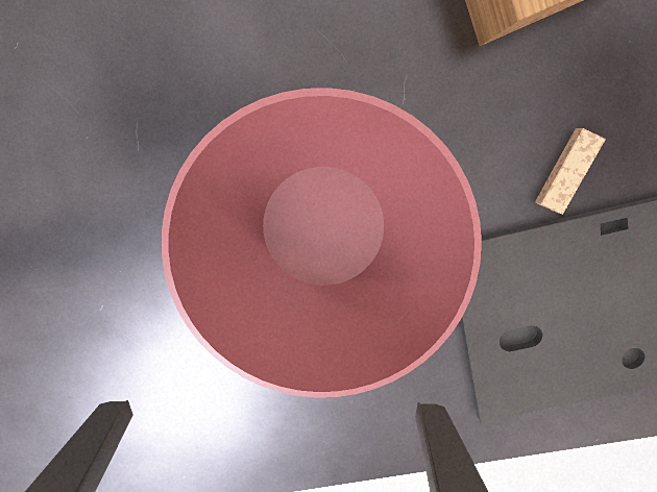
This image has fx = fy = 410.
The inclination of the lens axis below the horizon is 76 degrees.
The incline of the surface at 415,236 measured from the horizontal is 58 degrees.
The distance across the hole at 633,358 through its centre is 1.9 centimeters.
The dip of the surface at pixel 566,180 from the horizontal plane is 0 degrees.
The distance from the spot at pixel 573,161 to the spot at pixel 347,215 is 17.0 centimeters.
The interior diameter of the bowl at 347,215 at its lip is 17.7 centimeters.
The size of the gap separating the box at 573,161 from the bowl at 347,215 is 9.2 centimeters.
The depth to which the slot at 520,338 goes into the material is 0.9 centimeters.
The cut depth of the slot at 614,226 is 0.8 centimeters.
